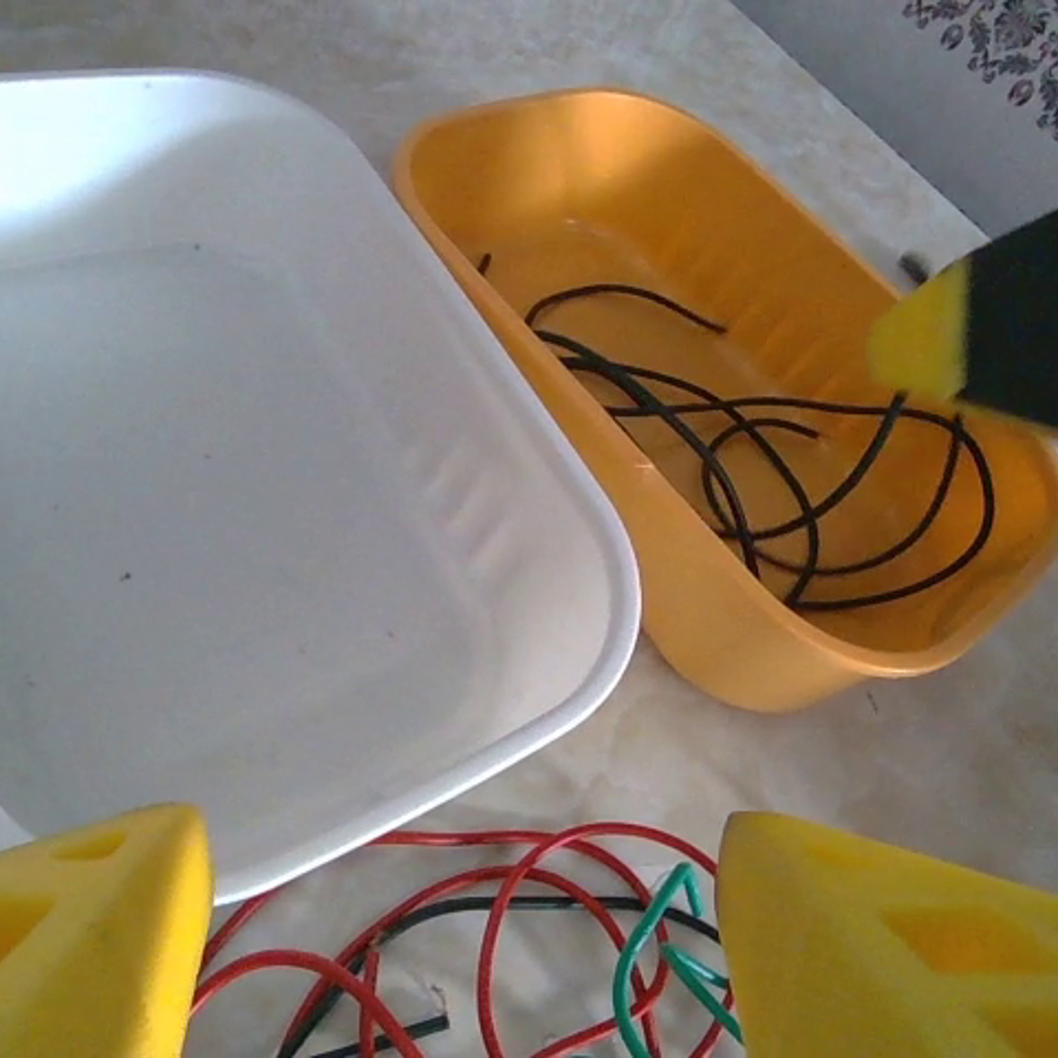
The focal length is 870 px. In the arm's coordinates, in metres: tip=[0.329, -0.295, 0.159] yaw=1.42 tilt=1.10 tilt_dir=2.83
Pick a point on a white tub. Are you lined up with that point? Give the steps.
White tub: pixel (208, 552)
Where the gripper would land if it went straight down: (281, 1013)
Error right in the image ≈ -0.038 m
Error up in the image ≈ 0.121 m
Image right, in the arm's axes = (cos(yaw), sin(yaw)) = (cos(1.42), sin(1.42)) = (0.150, 0.989)
Image up, in the arm's axes = (-sin(yaw), cos(yaw)) = (-0.989, 0.150)
Move = error right × image right + error up × image up = -0.038 × (0.150, 0.989) + 0.121 × (-0.989, 0.150) = (-0.125, -0.019) m
New position = tip + move = (0.329, -0.295) + (-0.125, -0.019) = (0.204, -0.314) m
Distance to move = √((-0.125)² + (-0.019)²) = 0.126 m
Lined up (within 0.02 m)? 0.126 ≥ 0.02, so no
